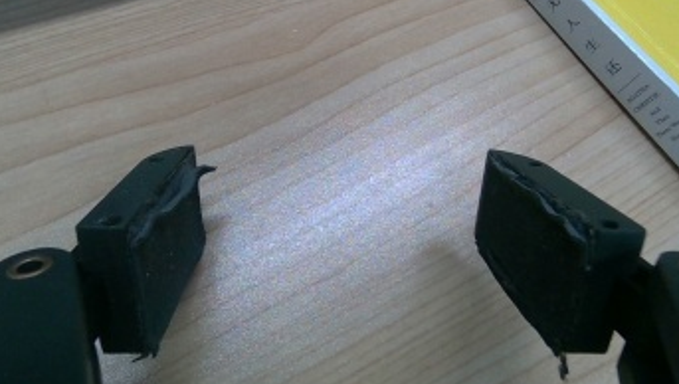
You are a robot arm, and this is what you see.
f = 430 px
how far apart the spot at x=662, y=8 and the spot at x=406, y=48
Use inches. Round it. 3 in
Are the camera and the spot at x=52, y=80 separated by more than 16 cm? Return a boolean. false
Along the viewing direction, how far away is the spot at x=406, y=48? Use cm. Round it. 14 cm
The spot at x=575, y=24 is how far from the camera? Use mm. 150 mm
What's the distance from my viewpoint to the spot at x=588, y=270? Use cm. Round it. 7 cm
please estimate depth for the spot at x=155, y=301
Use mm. 67 mm
